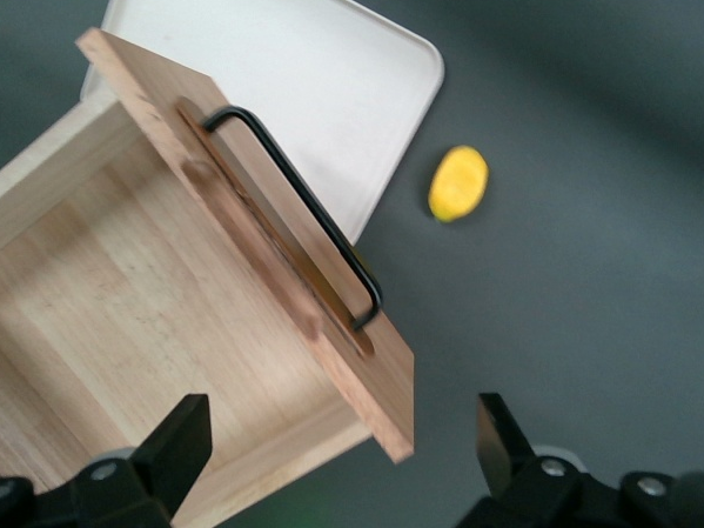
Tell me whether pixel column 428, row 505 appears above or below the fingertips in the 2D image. Below.
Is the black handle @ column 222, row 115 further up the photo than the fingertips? Yes.
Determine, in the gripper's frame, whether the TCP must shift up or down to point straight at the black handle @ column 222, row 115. Up.
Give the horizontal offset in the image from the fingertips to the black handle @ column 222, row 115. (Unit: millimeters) Left by 68 millimeters.
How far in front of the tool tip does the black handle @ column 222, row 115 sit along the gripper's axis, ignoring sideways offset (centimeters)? Around 10 centimeters.
